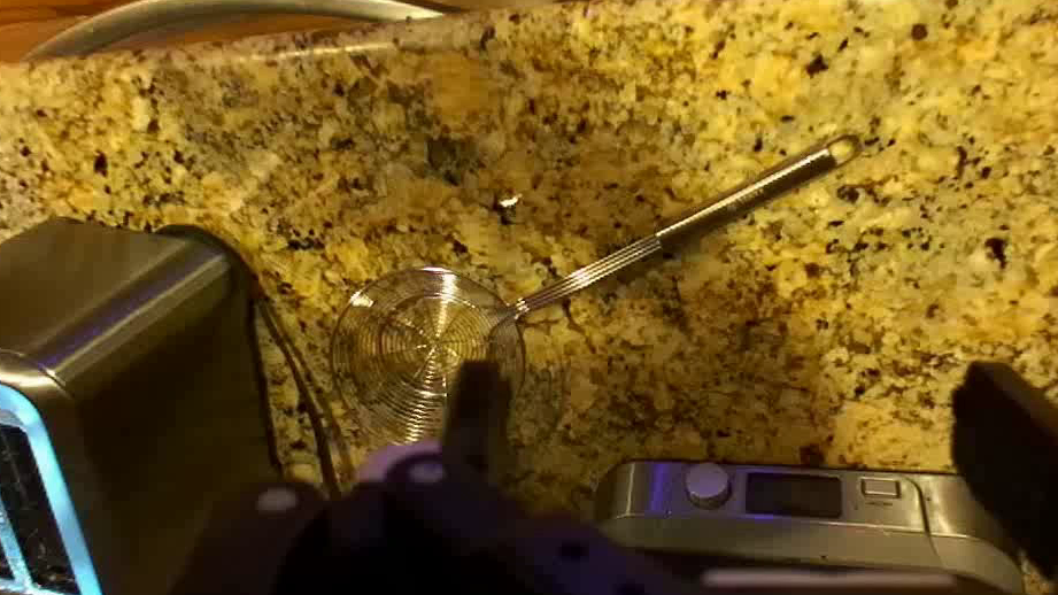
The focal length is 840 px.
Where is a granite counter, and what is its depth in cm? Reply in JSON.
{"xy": [985, 85], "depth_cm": 48.1}
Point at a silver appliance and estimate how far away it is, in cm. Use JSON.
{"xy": [789, 510], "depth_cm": 58.2}
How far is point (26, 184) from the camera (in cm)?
67.8
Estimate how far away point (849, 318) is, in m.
0.57
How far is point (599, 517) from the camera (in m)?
0.65
